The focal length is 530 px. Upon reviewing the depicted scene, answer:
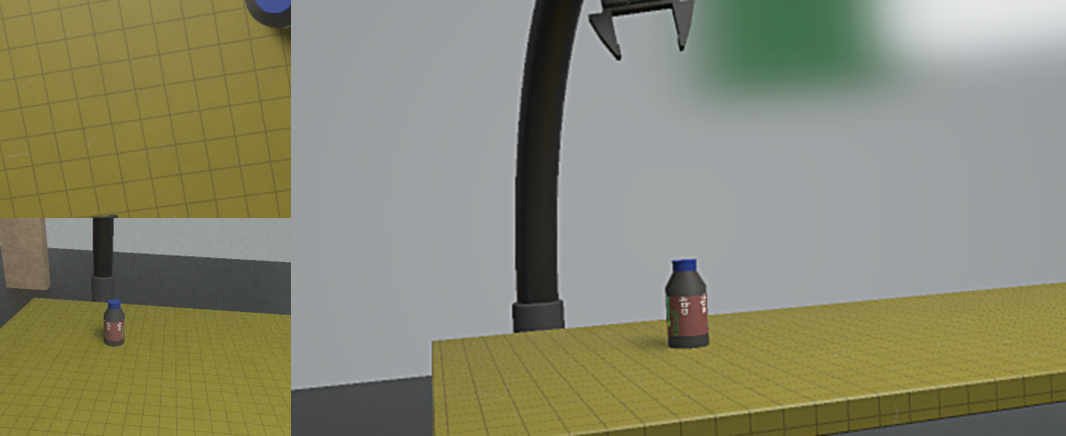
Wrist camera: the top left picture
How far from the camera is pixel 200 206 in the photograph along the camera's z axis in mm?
517

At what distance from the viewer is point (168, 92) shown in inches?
20.08

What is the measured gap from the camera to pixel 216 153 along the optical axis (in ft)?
1.66

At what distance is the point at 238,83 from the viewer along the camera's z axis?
1.605 feet
